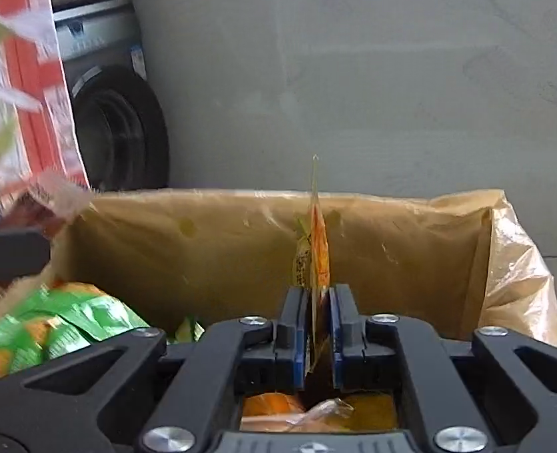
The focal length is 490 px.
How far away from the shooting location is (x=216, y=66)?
1351 millimetres

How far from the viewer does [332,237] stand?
273 millimetres

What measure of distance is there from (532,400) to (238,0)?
4.423 ft

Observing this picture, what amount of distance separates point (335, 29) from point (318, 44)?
0.06m

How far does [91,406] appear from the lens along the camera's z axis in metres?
0.07

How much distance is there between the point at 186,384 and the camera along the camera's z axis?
0.07 m

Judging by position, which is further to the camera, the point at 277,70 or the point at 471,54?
the point at 277,70

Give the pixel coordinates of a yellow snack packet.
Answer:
(318, 248)

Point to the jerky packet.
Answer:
[42, 205]

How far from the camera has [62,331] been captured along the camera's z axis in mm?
236

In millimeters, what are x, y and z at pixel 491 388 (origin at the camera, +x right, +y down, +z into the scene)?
(36, 29, 77)

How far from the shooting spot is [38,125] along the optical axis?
705 millimetres

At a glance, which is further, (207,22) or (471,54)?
(207,22)

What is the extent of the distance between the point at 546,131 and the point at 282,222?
118.3 cm

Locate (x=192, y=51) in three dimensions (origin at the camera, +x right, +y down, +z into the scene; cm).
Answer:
(-25.2, -49.4, 134.8)

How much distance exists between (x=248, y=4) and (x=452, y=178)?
740 millimetres

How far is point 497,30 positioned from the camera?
1096 mm

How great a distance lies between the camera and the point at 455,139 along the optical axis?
127.2 centimetres

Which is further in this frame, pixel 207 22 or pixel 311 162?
pixel 311 162
